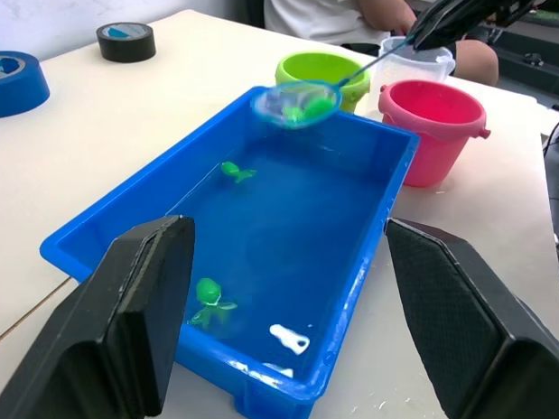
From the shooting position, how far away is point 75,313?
5.7cm

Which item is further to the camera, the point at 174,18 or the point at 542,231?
the point at 174,18

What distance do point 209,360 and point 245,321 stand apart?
0.071 meters

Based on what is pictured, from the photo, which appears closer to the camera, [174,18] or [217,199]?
[217,199]

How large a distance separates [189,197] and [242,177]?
61 millimetres

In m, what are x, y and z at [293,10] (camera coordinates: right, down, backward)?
(0.038, -0.539, -0.950)

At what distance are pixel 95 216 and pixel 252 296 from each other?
0.387ft

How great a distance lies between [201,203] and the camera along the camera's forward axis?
321 millimetres

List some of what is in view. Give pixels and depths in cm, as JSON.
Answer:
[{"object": "pink bucket", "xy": [433, 125], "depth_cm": 33.0}]

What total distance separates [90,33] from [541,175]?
769 millimetres

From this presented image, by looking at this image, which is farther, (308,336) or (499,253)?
(499,253)

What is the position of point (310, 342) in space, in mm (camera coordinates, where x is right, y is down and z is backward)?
(20, 87, -228)

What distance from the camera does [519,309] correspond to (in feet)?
0.193

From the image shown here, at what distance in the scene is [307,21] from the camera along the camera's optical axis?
950 mm

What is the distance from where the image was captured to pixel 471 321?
2.40 inches

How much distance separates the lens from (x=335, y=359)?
0.541 ft

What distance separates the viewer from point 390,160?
1.146 feet

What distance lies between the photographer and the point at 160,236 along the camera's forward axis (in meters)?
0.073
